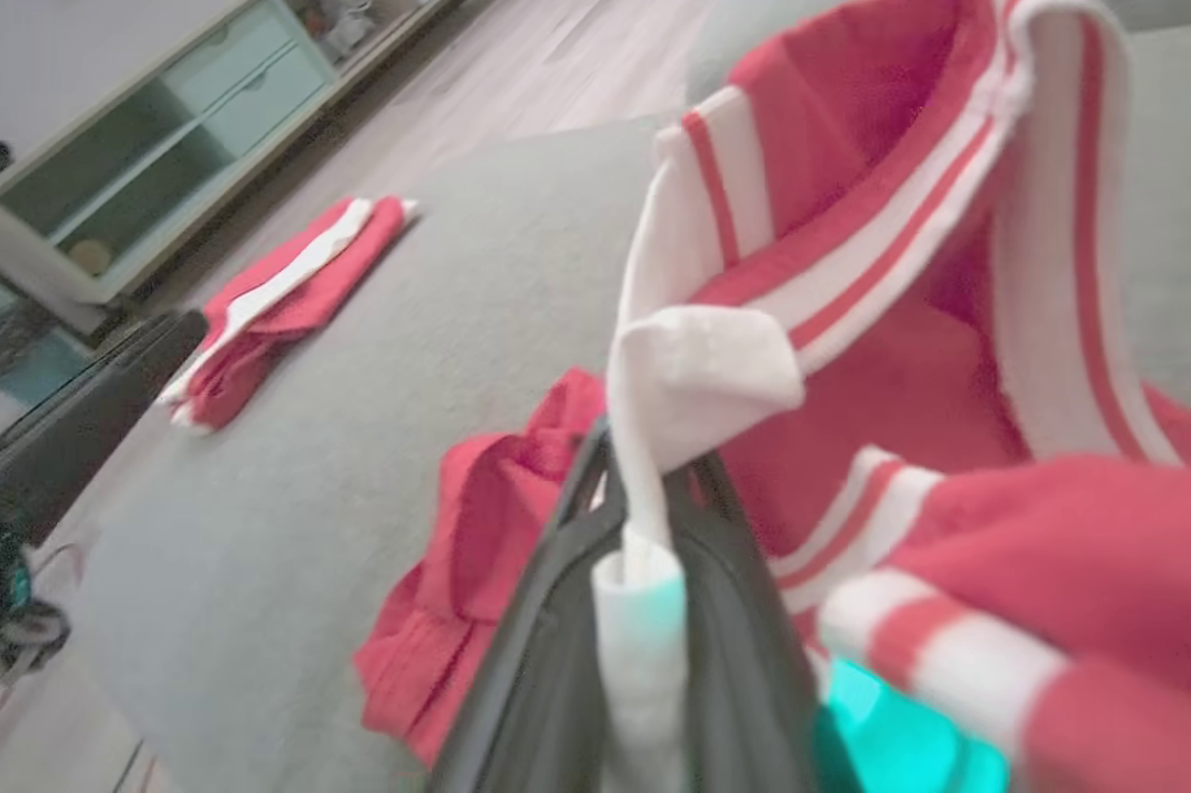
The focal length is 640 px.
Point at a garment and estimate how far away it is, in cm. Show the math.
Pixel: (284, 297)
Edges: (173, 407), (375, 203)
Size in pixels = √((375 - 173)² + (407 - 203)²) = 287 px
Physical size ≈ 20.4 cm
Distance = focal length × physical size / size in pixels = 640 × 20.4 / 287 = 45.5 cm
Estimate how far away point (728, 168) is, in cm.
10.4
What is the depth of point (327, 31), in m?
2.320
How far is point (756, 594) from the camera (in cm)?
6.7
